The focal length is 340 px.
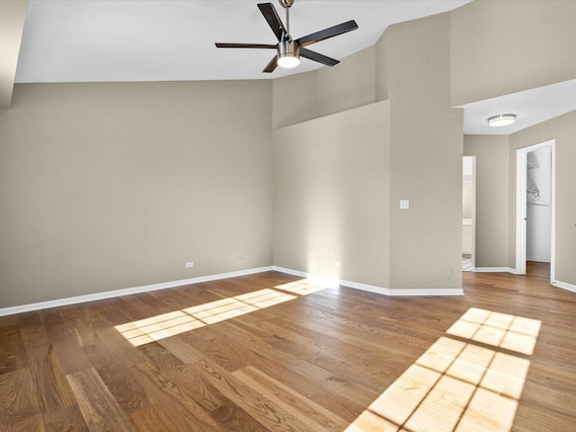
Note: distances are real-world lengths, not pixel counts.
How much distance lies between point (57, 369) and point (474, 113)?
5544 mm

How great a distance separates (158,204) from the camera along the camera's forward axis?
514cm

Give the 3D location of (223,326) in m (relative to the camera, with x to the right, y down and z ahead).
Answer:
(-0.66, 1.14, 3.53)

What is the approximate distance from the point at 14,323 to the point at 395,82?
537 centimetres

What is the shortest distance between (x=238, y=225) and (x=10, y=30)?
13.5ft

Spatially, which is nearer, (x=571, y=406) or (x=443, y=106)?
(x=571, y=406)

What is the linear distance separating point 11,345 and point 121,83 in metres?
3.44

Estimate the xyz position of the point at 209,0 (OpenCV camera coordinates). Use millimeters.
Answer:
(-748, -2052, 3254)

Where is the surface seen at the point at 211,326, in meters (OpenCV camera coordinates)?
(-0.79, 1.14, 3.54)

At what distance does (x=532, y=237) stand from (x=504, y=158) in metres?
2.52

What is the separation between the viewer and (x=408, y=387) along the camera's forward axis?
2273 mm

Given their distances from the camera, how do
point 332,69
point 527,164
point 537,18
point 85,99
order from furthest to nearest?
point 527,164
point 332,69
point 85,99
point 537,18

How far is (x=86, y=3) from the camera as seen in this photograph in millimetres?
2864

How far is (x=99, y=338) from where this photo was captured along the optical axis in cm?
326

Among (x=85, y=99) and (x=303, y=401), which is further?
(x=85, y=99)

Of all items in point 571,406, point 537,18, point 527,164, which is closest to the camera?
point 571,406

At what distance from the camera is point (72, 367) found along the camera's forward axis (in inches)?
105

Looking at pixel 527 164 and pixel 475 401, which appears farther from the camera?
pixel 527 164

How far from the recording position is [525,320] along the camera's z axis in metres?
3.59

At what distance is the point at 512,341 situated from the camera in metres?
3.03

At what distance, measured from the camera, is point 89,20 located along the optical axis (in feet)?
10.3

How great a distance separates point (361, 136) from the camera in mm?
4936

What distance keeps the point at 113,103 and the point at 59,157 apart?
1017 mm
